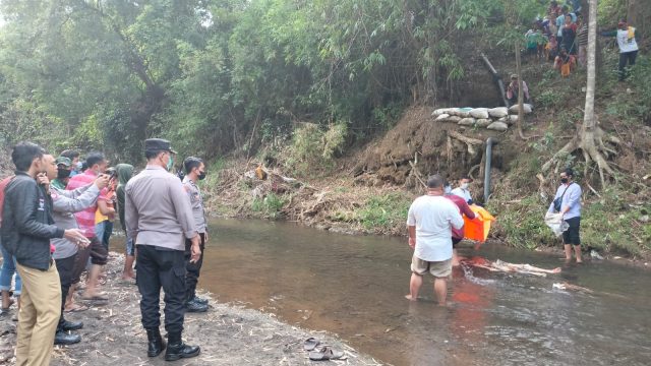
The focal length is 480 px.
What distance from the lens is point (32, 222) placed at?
12.3ft

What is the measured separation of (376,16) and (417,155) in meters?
4.34

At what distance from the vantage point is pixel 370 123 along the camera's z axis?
1783cm

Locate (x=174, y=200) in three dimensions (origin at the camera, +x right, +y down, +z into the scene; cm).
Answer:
(-138, 16, 438)

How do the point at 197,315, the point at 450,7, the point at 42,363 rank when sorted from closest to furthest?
the point at 42,363, the point at 197,315, the point at 450,7

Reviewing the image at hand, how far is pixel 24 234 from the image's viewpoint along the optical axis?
376 centimetres

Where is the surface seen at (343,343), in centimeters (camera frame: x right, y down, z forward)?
(19, 171, 512)

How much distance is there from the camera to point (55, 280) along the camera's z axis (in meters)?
3.96

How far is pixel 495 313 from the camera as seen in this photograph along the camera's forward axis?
6.11 m

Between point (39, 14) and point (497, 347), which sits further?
point (39, 14)

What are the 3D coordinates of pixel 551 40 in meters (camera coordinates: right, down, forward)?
(7.46, -4.71, 15.78)

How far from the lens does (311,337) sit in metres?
5.16

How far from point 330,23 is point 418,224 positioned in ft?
33.7

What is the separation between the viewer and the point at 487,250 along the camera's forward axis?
33.6 ft

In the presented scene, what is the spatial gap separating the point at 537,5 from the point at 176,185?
40.2ft

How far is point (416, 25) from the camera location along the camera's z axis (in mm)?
14328

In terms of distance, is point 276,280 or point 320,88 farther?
point 320,88

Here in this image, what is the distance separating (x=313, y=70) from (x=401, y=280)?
1152 centimetres

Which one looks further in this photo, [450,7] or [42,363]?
[450,7]

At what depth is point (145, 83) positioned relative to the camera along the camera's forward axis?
87.3 feet

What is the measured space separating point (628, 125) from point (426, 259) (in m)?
8.62

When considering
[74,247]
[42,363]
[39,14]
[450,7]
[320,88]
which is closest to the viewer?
[42,363]

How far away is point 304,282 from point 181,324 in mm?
3515
